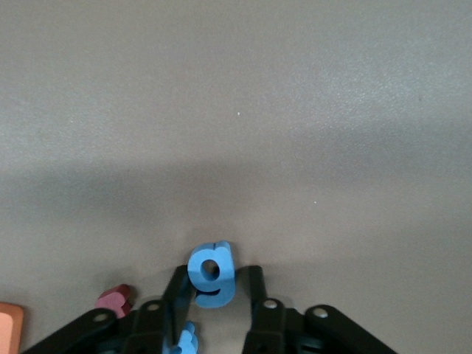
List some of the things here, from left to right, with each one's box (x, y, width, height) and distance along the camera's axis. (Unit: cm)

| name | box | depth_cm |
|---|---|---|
| red plastic piece | [95, 284, 37, 34] | 15.2 |
| blue plastic piece | [187, 240, 49, 68] | 15.5 |

